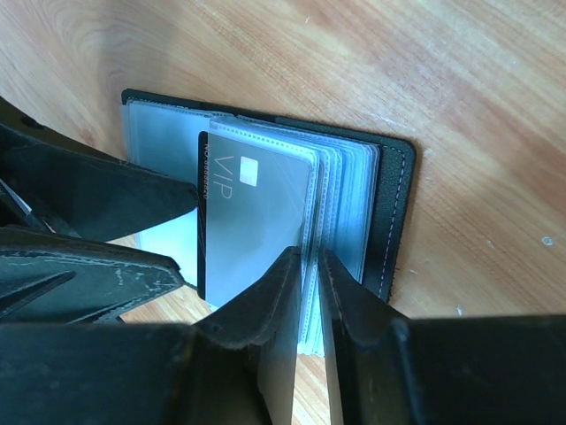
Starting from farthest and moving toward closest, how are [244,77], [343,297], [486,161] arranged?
[244,77], [486,161], [343,297]

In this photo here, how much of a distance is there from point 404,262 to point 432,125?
0.170 feet

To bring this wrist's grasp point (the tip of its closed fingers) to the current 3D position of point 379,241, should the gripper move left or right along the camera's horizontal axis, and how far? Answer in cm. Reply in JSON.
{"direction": "right", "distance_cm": 2.9}

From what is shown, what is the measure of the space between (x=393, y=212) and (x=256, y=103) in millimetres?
73

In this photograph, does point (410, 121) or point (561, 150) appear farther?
point (410, 121)

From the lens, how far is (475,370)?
3.0 centimetres

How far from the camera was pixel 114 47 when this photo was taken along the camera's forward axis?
203mm

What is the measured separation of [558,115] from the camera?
0.322 ft

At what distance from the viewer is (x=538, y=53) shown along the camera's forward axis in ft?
0.32

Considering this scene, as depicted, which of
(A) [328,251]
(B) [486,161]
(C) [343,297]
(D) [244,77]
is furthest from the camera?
(D) [244,77]

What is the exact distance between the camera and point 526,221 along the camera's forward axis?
111mm

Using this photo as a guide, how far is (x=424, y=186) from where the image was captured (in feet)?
0.42

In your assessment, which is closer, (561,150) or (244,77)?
(561,150)

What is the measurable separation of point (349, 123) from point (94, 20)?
158 mm

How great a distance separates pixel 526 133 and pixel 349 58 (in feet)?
0.20

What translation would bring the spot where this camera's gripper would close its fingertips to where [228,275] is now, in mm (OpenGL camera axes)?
(-31, -12, -30)

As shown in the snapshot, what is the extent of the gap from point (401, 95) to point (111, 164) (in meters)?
0.13

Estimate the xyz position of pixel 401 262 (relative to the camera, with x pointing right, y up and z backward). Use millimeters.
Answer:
(45, -19, -142)

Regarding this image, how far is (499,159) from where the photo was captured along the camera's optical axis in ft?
0.36

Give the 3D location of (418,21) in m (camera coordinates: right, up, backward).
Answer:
(0.042, 0.059, -0.113)

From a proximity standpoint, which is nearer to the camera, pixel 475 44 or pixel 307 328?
pixel 475 44

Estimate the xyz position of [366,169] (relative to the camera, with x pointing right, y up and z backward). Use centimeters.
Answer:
(2.9, 1.5, -12.9)

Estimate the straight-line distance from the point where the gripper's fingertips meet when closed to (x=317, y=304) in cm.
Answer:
2.3

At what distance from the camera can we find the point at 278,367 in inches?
2.88

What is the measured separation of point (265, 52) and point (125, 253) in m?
0.09

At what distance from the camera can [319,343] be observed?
0.16 meters

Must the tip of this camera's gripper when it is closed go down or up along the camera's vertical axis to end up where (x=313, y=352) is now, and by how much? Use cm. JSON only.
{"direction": "down", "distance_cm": 4.5}
